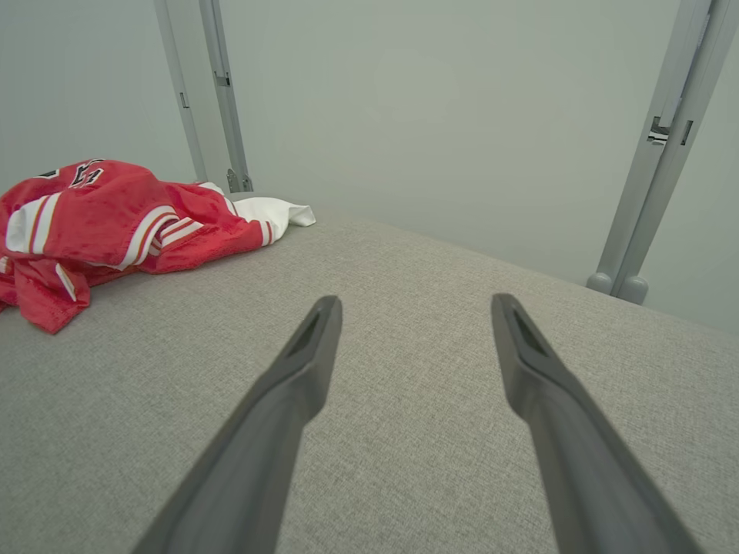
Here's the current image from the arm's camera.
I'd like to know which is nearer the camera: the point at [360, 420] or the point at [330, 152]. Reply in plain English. Going with the point at [360, 420].
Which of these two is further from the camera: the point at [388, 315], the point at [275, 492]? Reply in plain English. The point at [388, 315] is farther.
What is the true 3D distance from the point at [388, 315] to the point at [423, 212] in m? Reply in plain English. Best guess: 0.516 m.
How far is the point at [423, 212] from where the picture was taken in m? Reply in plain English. Looks like 0.797 m.
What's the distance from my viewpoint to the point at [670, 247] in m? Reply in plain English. The depth is 0.557 m.
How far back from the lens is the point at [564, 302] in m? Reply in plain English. The point at [564, 302] sits about 0.345 m away.
